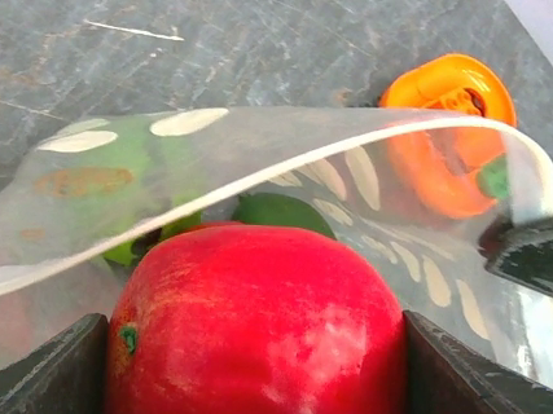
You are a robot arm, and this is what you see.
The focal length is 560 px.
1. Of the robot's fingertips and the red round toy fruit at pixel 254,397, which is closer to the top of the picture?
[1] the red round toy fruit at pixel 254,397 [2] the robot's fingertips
2
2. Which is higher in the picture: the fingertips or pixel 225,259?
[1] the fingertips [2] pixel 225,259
2
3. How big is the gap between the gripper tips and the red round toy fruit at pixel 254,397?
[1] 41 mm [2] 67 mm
1
